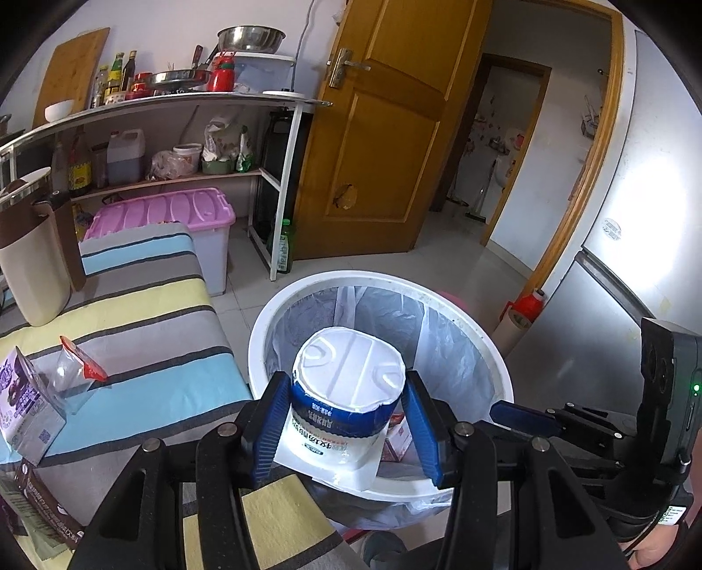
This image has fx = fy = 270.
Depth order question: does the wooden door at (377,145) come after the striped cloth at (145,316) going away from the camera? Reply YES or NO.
YES.

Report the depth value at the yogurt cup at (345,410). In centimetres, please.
9.2 cm.

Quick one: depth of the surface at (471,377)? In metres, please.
0.265 m.

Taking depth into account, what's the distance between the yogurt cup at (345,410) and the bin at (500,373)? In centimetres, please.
20.6 cm.

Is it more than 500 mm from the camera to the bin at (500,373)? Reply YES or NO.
NO.

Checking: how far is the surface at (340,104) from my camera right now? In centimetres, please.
82.6 cm.

